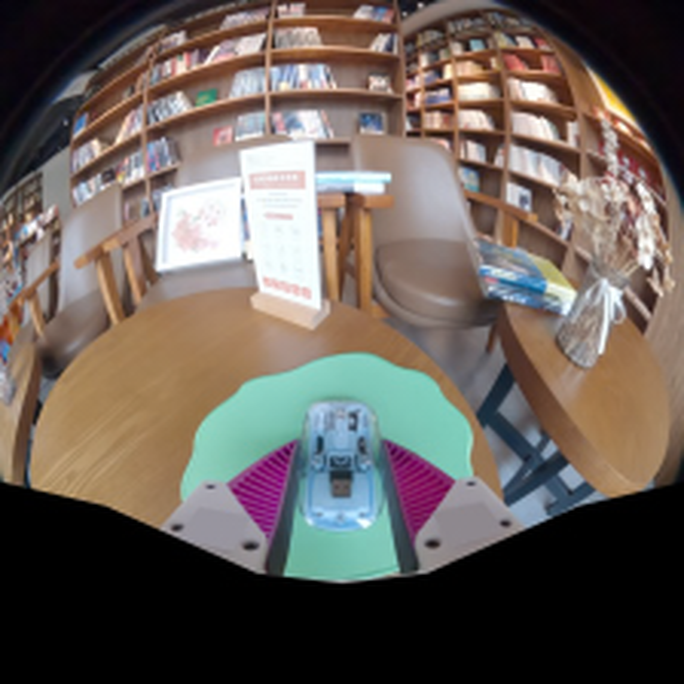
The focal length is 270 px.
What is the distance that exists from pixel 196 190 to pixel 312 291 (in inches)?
27.80

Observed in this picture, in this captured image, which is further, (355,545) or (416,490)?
(355,545)

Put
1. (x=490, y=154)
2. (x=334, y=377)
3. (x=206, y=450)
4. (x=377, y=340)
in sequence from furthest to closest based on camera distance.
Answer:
(x=490, y=154)
(x=377, y=340)
(x=334, y=377)
(x=206, y=450)

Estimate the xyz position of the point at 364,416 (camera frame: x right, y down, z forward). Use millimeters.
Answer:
(18, 62, 212)

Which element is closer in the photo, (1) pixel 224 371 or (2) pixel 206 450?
(2) pixel 206 450

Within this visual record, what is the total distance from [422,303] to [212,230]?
660mm

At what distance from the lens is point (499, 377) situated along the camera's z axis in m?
0.626

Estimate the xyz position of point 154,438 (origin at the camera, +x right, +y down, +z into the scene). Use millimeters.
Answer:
(-183, 95, 199)

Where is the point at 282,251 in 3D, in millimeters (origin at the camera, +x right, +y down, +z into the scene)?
(-71, -105, 299)

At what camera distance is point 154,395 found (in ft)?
0.782

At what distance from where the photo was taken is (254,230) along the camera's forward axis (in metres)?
0.299

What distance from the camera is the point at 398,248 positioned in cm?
81.7

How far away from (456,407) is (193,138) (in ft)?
7.207

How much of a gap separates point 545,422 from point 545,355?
0.096 meters

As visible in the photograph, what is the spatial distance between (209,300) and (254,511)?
0.370 metres

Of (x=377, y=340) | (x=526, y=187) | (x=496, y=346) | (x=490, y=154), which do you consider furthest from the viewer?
(x=490, y=154)

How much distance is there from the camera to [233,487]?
96 millimetres

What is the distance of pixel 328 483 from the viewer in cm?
16.4

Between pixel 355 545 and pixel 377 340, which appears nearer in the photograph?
pixel 355 545

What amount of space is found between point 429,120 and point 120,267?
359.4 cm

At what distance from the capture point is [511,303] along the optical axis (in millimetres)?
389

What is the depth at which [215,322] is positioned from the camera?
0.338 meters

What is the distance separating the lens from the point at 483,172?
2.161 meters
